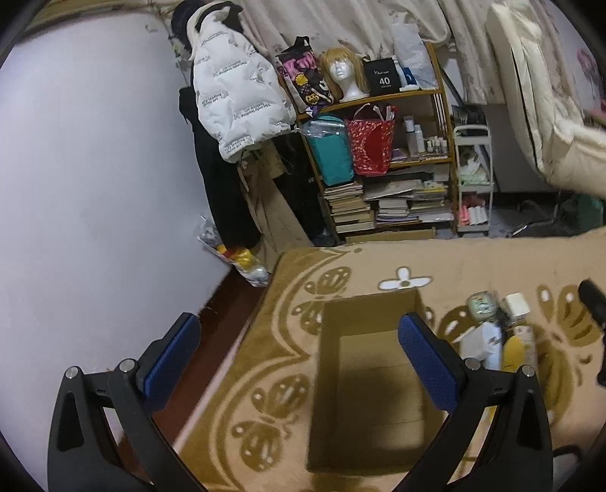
The distance between the lens and the open cardboard box at <363, 382> is 31.8 cm.
From the viewpoint of this photo, point <342, 227> is 124.9 cm away.
Measured from the camera, point <171, 85> sits behind point <258, 395> by 56.9 cm.
Between point <478, 198> and point <337, 426>, the more distant from the lens is point <478, 198>.
From the lens, point <170, 83> is about 92.9 cm away.
